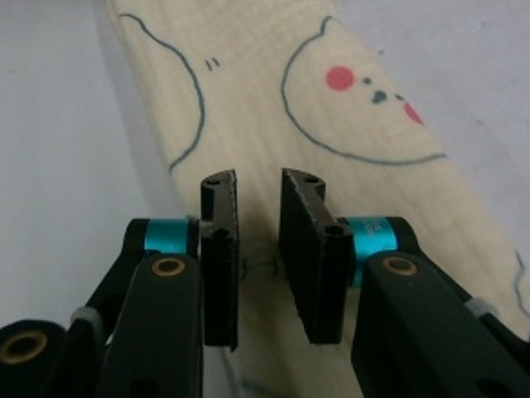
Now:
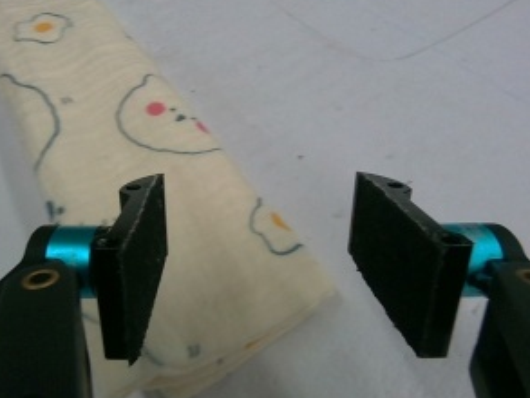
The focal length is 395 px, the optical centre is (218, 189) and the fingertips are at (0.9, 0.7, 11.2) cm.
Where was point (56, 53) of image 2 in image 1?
out of view
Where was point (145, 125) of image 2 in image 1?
[325, 108]
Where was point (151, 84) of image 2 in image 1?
[331, 34]
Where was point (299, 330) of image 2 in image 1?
out of view
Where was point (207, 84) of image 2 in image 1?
[403, 43]
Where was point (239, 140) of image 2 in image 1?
[457, 141]
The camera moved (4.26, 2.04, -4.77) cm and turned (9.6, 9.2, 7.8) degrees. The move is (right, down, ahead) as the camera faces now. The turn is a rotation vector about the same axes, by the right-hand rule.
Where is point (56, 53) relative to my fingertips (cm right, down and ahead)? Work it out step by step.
Match in image 1: out of view, so can't triangulate
Estimated depth ≈ 20.7 cm
Right of the camera = (x − centre x) × depth / focal length = (56 − 218) × 20.7 / 395 = -8.5 cm
Down from the camera = (y − centre y) × depth / focal length = (53 − 189) × 20.7 / 395 = -7.1 cm
From the fingertips = (right, down, depth) − fingertips = (-8.5, -7.1, 20.7) − (0.9, 0.7, 11.2) = (-9.4, -7.8, 9.5) cm
Between the fingers? no
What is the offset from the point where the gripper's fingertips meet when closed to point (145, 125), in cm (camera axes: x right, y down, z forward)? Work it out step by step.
Match in image 1: (325, 108)
Lens distortion: small
Without the rotation = (325, 108) rotated by (-9.6, -9.2, -7.8) degrees = (251, 168)
Disparity in x = 251 − 145 = 106 px
Pixels from centre = 251 − 218 = 33 px
Depth = (focal length × move right − pixels from centre × move ahead) / disparity = (395 × 4.26 − 33 × (-4.77)) / 106 = (1682.7 − (-157.41)) / 106 = 1840.11 / 106 = 17.4 cm
Right of the camera = (x − centre x) × depth / focal length = (145 − 218) × 17.4 / 395 = -3.2 cm
Down from the camera = (y − centre y) × depth / focal length = (125 − 189) × 17.4 / 395 = -2.8 cm
From the fingertips = (right, down, depth) − fingertips = (-3.2, -2.8, 17.4) − (0.9, 0.7, 11.2) = (-4.1, -3.5, 6.2) cm
Between the fingers? no
